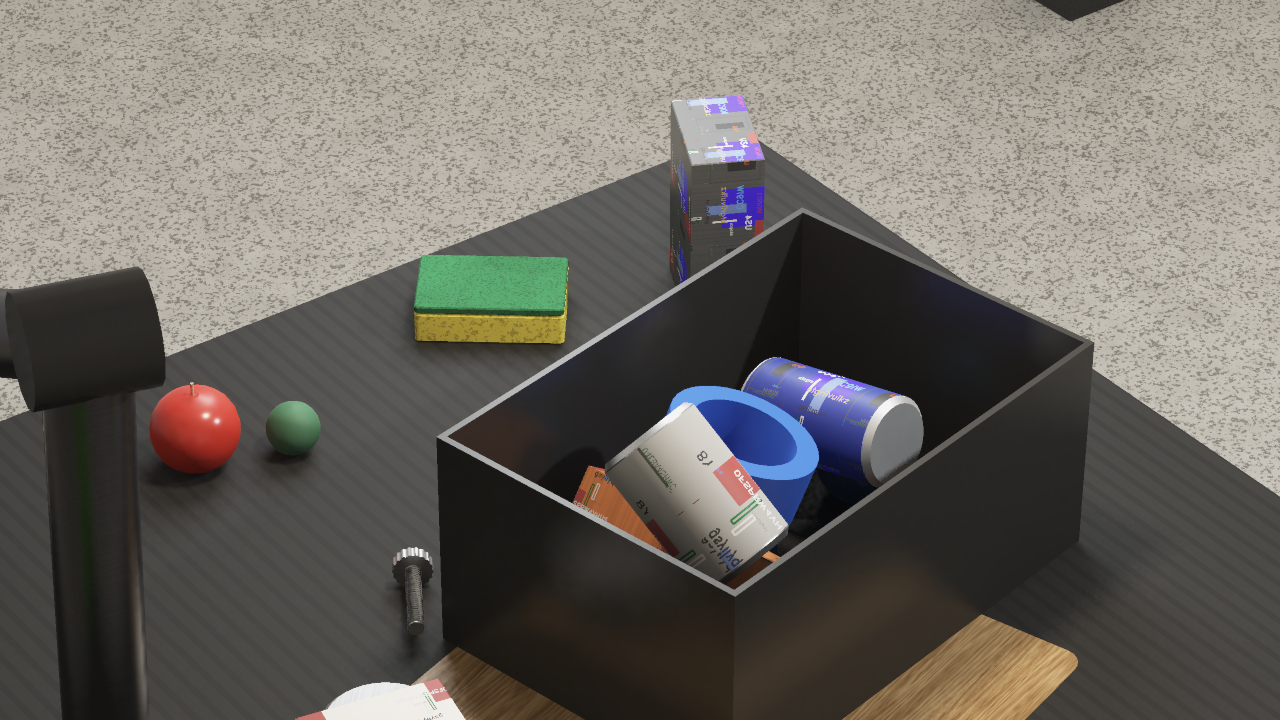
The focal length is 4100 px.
Estimate how far from the lens the sponge at (491, 299) is. Answer in m. -> 3.11 m
distance from the surface at (222, 439) to the sponge at (491, 299), in m? -> 0.27 m
how far away is the can at (696, 496) from the ball at (293, 428)
Answer in m. -> 0.42 m
Where along the depth axis is the surface at (464, 303), counting from the camera, in m? -> 3.10 m
Give me the range from the camera to the surface at (895, 438). Answer in m. -> 2.83 m
Check whether the distance from the camera to the surface at (1055, 186) exceeds 2 m. Return a boolean. -> true
what is distance of the can at (696, 496) to the camera
Answer in m. -> 2.66 m
Distance, the surface at (319, 468) to the surface at (464, 303), in m? -> 0.20 m
